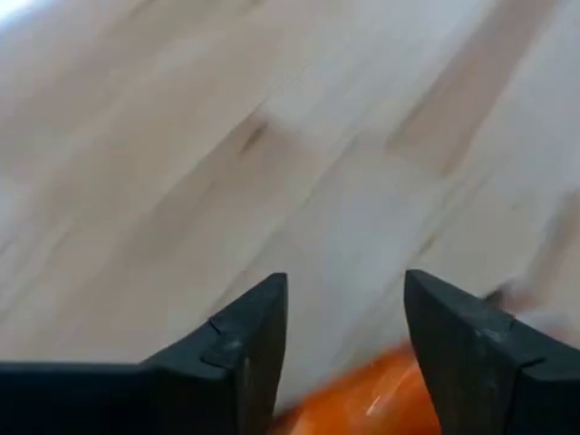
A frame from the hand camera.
Q: What 3D move, in the hand's own frame, puts the fingertips on the orange packet near (x=382, y=399), in inches?
A: Right 0.5 in, down 1.4 in and back 0.2 in.
